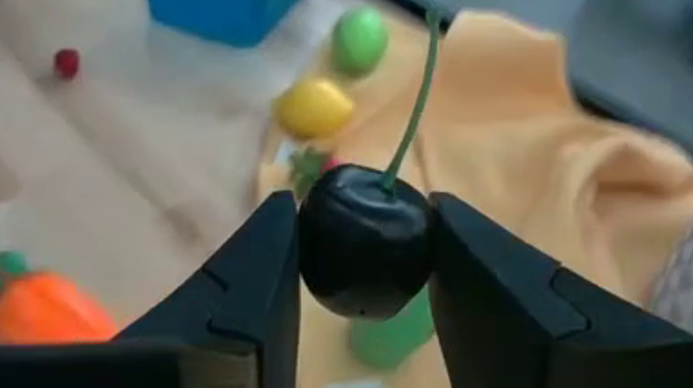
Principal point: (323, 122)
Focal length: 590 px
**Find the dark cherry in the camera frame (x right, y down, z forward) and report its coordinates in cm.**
(0.8, 1.9, 9.4)

